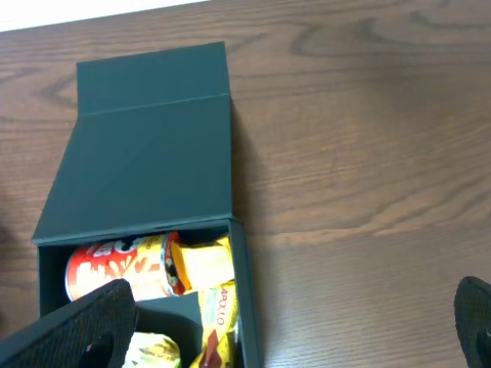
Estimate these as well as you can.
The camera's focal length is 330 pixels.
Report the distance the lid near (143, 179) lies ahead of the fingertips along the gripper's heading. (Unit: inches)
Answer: 10.0 in
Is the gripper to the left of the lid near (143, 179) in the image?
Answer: no
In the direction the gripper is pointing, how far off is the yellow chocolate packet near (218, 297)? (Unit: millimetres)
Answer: 208 mm
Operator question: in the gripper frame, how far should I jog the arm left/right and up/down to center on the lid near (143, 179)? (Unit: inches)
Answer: 6.3 in left / 2.9 in down
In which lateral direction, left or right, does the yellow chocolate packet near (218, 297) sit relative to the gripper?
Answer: left
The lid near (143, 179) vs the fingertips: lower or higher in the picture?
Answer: higher
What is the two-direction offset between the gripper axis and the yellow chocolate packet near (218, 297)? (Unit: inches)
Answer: 3.2 in left / 7.8 in down
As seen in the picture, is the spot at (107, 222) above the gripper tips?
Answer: yes
